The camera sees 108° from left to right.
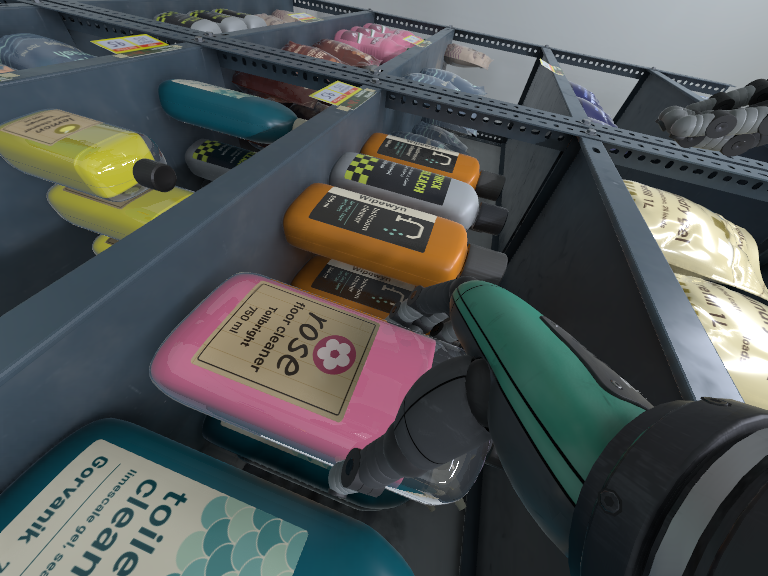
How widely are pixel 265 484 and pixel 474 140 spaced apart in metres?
1.452

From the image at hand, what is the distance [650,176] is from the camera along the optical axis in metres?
0.820

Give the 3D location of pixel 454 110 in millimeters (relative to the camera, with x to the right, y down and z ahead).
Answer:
(115, -289, 460)

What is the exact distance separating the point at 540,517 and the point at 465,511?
409mm

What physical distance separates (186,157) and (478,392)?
24.79 inches

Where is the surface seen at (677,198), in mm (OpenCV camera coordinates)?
(366, -112, 352)

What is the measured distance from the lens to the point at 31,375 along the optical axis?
12.6 centimetres

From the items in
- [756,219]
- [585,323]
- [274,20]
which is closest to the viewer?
[585,323]

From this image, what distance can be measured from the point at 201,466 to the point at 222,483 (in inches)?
0.61

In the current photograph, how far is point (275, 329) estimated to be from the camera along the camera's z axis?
0.559 feet

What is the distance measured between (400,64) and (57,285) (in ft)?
2.125

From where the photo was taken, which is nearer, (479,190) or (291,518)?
(291,518)

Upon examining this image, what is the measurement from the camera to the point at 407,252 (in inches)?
10.35

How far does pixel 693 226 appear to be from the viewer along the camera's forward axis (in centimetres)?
33.5

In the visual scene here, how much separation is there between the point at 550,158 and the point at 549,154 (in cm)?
2.2

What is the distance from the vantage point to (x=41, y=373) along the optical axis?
0.423 ft

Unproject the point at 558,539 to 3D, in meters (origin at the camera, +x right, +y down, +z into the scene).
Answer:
(0.039, 0.056, 0.063)

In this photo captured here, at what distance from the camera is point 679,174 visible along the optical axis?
428mm

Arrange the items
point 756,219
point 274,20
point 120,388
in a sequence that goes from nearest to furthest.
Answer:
point 120,388
point 756,219
point 274,20

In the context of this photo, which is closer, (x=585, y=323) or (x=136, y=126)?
(x=585, y=323)

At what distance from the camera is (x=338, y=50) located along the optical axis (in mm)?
776

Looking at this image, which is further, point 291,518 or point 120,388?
point 120,388

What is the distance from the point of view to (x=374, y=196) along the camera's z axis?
0.350 metres
